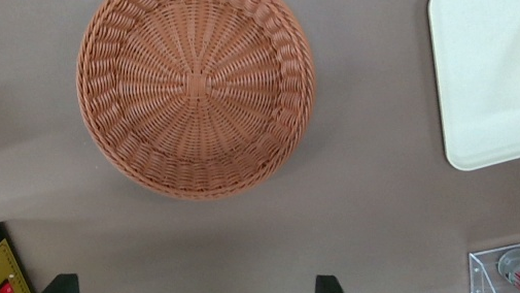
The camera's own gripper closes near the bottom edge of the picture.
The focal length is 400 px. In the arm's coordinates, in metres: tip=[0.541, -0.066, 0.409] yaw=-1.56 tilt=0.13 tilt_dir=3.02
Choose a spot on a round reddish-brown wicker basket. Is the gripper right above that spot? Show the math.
Round reddish-brown wicker basket: pixel (197, 70)
Spot straight below the gripper: (224, 107)
Gap right in the image ≈ -0.034 m
Gap up in the image ≈ 0.049 m
Image right, in the arm's axes = (cos(yaw), sin(yaw)) = (cos(-1.56), sin(-1.56)) = (0.011, -1.000)
Image up, in the arm's axes = (-sin(yaw), cos(yaw)) = (1.000, 0.011)
Move = gap right · image right + gap up · image up = -0.034 · (0.011, -1.000) + 0.049 · (1.000, 0.011) = (0.049, 0.035) m
Target = tip + move = (0.541, -0.066) + (0.049, 0.035) = (0.590, -0.031) m
Distance to move = √(0.049² + 0.035²) = 0.060 m
Lined up (within 0.02 m)? 0.060 ≥ 0.02, so no
